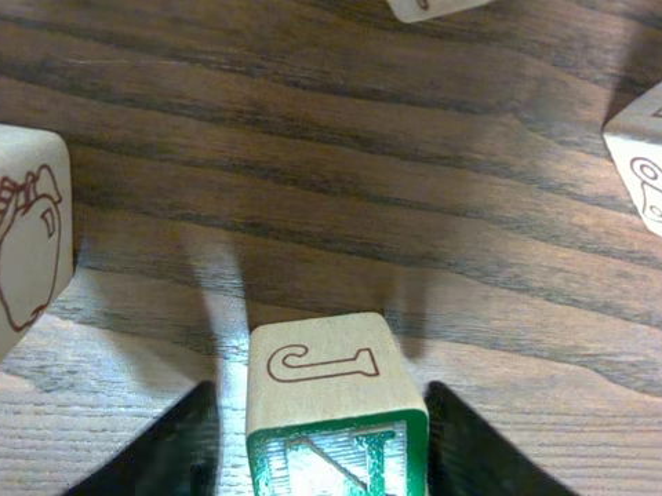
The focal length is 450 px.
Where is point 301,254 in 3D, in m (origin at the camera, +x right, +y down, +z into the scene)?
(-0.006, 0.001, 0.091)

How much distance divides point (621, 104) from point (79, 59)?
99 mm

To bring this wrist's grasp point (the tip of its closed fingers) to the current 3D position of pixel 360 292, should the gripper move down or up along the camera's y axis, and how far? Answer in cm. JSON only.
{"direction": "up", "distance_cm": 2.4}

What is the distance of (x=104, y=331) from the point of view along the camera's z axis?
0.299 ft

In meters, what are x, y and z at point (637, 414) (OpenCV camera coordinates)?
(0.083, 0.045, 0.123)

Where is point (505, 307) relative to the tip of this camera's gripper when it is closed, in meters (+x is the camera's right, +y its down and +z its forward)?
(0.044, -0.020, 0.008)

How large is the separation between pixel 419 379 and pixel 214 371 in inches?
1.90

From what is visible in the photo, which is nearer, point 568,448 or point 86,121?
point 86,121

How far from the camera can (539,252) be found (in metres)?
0.099

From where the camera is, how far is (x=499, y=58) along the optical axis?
8.2 centimetres

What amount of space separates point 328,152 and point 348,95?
1.1 centimetres

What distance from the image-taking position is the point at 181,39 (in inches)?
2.88

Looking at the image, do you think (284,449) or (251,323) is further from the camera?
(251,323)

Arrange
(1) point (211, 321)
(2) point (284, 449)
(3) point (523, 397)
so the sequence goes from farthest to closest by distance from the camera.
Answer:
(3) point (523, 397)
(1) point (211, 321)
(2) point (284, 449)

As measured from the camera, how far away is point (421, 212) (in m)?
0.091

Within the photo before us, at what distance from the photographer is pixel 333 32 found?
76mm

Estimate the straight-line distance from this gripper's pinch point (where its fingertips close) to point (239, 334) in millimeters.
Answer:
22

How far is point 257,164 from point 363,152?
0.066 ft

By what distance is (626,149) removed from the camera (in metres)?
0.087

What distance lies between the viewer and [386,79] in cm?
8.0

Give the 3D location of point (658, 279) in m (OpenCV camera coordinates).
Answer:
(0.076, 0.007, 0.106)

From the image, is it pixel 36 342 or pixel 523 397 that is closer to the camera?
pixel 36 342

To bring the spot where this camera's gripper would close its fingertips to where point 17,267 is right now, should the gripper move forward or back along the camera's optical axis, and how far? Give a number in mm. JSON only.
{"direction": "back", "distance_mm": 33}

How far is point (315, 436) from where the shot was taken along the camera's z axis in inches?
2.76

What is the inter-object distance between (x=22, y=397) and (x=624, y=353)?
0.467ft

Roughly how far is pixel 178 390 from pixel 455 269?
67 millimetres

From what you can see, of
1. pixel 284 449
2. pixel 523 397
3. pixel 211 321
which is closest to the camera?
pixel 284 449
